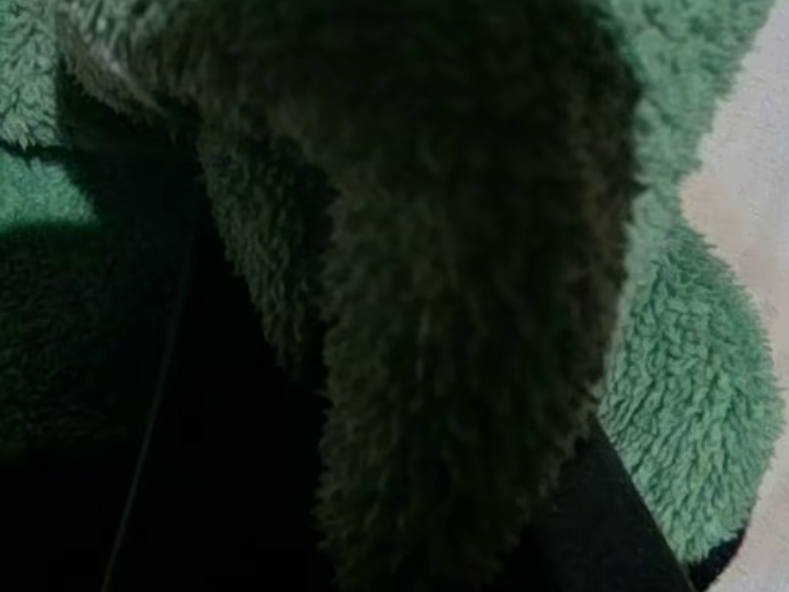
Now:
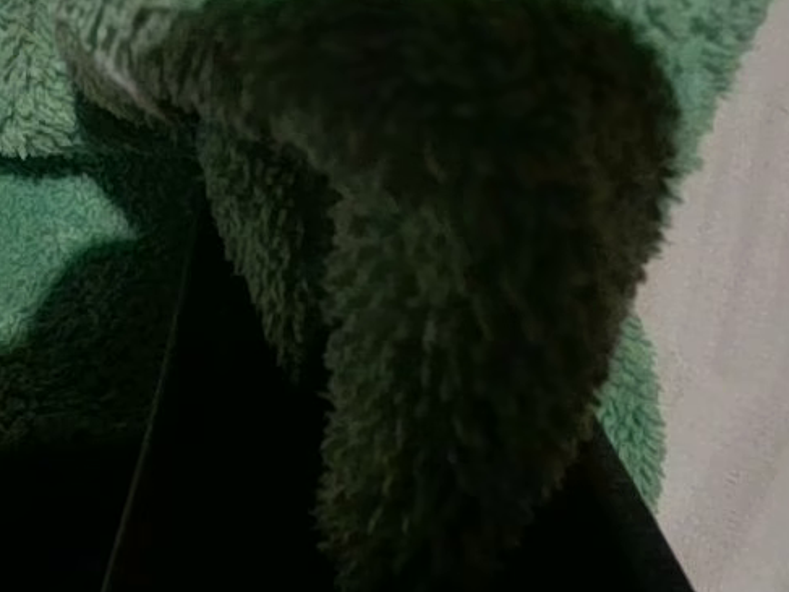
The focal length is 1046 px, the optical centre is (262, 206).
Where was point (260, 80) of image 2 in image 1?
on the gripper
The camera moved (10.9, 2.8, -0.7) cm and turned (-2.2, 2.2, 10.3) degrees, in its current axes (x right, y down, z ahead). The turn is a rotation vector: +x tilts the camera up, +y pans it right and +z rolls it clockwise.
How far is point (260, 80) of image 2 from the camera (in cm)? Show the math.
In image 1: it moves with the camera, so can't triangulate
Estimated depth ~ 7.2 cm
